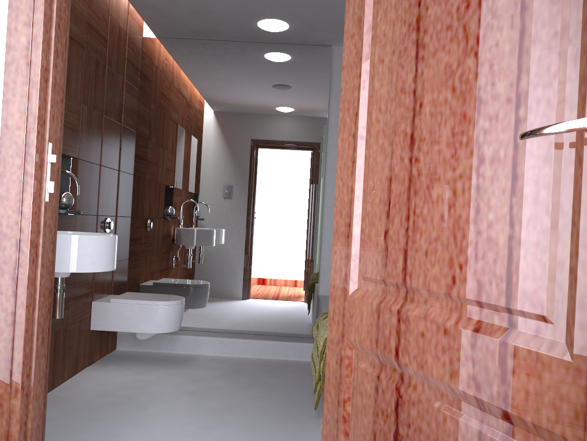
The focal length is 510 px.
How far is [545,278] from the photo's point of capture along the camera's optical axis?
628 millimetres

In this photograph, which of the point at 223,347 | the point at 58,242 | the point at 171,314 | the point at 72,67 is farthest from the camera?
the point at 223,347

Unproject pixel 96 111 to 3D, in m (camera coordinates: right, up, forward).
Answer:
(-1.21, 0.67, 3.11)

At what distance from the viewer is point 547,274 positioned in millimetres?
626

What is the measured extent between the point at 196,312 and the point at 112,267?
1.50 m

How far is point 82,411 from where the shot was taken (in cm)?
248

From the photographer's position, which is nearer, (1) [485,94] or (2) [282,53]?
(1) [485,94]

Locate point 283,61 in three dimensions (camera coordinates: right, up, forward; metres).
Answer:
(-0.08, 1.19, 3.82)

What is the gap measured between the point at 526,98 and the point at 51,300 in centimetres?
118

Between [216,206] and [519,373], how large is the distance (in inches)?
130

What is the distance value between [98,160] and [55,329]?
106 centimetres

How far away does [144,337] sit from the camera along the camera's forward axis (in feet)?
10.9

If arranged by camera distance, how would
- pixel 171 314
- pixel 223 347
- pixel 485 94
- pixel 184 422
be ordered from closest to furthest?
pixel 485 94
pixel 184 422
pixel 171 314
pixel 223 347

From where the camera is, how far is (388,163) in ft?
3.11

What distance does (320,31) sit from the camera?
3551mm

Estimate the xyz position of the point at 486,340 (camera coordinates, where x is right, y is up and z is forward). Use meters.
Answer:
(0.27, -0.17, 0.70)

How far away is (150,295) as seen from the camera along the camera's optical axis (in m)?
3.42

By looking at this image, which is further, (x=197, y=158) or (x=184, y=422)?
(x=197, y=158)

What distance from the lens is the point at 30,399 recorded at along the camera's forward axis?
117cm

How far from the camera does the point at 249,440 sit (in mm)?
2260

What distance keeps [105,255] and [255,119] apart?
184 centimetres

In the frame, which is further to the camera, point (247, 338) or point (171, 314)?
point (247, 338)

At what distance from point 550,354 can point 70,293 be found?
279 centimetres
